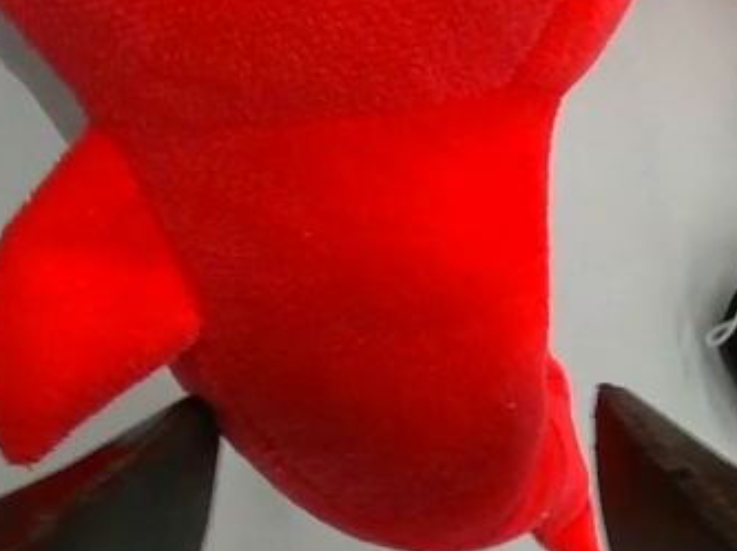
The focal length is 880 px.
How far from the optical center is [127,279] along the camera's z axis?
12.2cm

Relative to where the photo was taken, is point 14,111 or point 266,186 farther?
point 14,111

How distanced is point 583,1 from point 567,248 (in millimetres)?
356

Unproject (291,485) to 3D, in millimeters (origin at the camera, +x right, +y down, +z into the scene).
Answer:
(-13, 35, 145)

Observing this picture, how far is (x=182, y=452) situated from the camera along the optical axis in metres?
0.129

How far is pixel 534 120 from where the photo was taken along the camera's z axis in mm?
121

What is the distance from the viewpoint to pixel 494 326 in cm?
12.6

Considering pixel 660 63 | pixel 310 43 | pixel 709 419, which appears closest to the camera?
pixel 310 43

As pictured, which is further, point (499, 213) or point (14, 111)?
point (14, 111)

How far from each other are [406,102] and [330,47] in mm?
12

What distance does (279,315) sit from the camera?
123mm

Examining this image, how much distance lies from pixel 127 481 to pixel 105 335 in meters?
0.023

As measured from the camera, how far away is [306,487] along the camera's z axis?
143 mm

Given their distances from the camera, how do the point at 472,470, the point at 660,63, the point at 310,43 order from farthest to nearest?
the point at 660,63 → the point at 472,470 → the point at 310,43

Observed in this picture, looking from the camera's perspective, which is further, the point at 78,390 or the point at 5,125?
the point at 5,125

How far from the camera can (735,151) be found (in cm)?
52.6

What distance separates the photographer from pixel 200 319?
0.126 metres

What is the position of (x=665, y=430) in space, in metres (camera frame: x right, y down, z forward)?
(0.041, 0.021, 0.117)

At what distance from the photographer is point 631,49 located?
52.3 centimetres

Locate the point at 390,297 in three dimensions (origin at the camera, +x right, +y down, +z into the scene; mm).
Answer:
(3, 3, 121)

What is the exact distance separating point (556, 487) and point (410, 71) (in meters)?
0.090

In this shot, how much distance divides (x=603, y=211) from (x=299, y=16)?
39.4 cm

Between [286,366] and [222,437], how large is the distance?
0.103 ft
